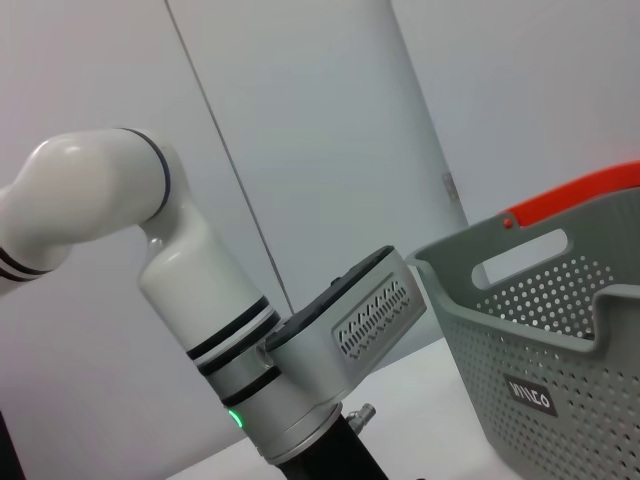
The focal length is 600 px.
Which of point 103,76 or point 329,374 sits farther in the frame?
point 103,76

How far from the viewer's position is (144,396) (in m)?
0.840

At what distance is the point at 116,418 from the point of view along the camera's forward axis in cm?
83.3

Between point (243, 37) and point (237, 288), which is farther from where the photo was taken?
point (243, 37)

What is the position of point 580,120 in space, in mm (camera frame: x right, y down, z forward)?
(266, -128, 641)

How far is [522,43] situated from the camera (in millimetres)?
676

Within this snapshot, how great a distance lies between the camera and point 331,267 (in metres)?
0.899

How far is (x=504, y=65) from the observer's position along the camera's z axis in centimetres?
71.9

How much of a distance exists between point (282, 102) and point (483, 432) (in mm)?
512

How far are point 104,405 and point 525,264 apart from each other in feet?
1.994

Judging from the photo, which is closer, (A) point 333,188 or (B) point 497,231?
(B) point 497,231

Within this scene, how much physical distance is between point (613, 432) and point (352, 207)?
59.1cm

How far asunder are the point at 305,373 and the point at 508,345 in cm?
15.1

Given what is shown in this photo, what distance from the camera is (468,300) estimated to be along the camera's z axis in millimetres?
597

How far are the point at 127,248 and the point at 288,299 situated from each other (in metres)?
0.235

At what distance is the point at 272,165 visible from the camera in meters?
0.866

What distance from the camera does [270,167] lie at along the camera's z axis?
0.865 metres

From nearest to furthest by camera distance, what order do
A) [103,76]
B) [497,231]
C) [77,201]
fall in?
[77,201], [497,231], [103,76]

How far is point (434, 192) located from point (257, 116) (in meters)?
0.290

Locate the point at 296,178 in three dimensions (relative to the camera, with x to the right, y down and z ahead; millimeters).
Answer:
(-44, -93, 876)

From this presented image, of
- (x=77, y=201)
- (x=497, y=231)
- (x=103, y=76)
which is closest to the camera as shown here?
(x=77, y=201)

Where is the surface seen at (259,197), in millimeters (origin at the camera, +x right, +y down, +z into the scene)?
(-96, -64, 864)

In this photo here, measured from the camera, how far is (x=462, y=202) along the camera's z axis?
912mm
